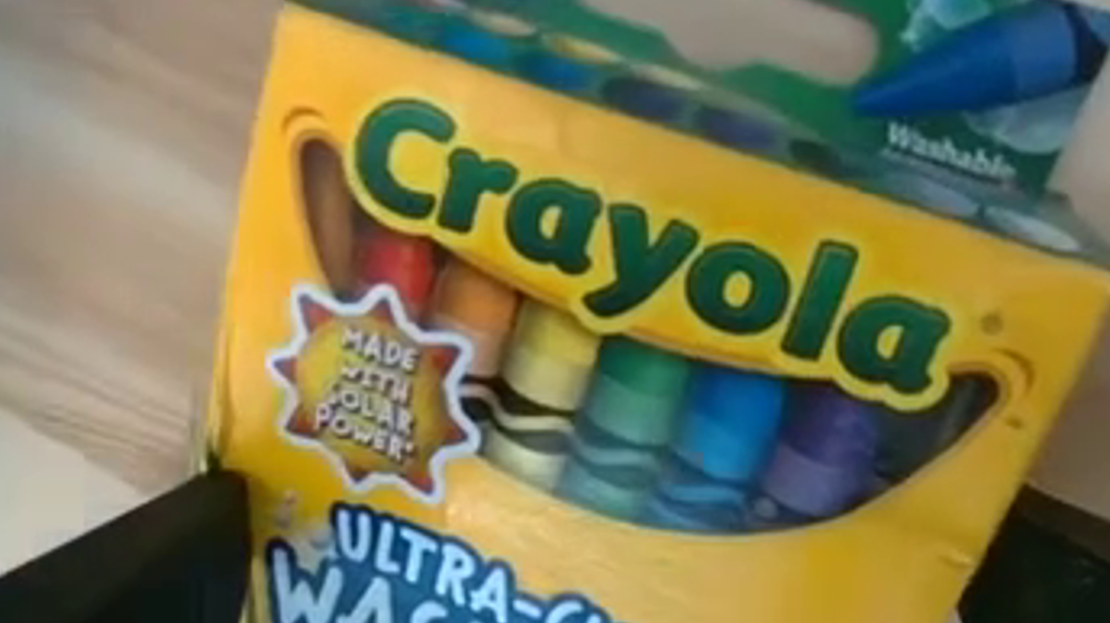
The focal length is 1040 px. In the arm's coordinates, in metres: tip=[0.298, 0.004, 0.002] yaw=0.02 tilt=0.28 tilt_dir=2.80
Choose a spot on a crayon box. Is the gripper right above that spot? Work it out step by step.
Crayon box: pixel (643, 482)
Where the gripper would land: (609, 516)
Gap right in the image ≈ 0.005 m
Gap up in the image ≈ 0.011 m
Image right, in the arm's axes = (cos(yaw), sin(yaw)) = (cos(0.02), sin(0.02)) = (1.000, 0.020)
Image up, in the arm's axes = (-sin(yaw), cos(yaw)) = (-0.020, 1.000)
Move = gap right × image right + gap up × image up = 0.005 × (1.000, 0.020) + 0.011 × (-0.020, 1.000) = (0.005, 0.011) m
Goal = tip + move = (0.298, 0.004) + (0.005, 0.011) = (0.303, 0.015) m
Length of the move = √(0.005² + 0.011²) = 0.012 m
Lined up (within 0.02 m)? 0.012 < 0.02, so yes
